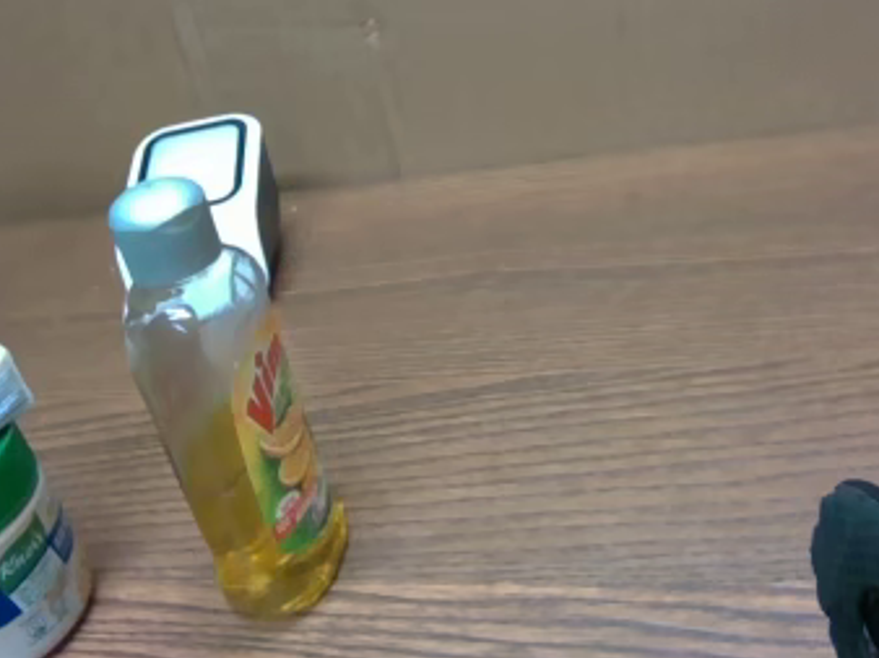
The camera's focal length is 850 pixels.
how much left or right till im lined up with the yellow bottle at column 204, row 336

6.8 cm to the left.

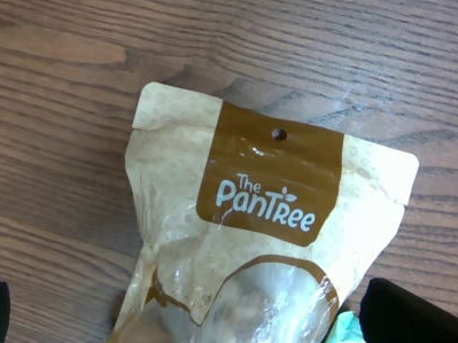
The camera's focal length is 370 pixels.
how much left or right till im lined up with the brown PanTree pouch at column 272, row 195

4.5 cm to the right.

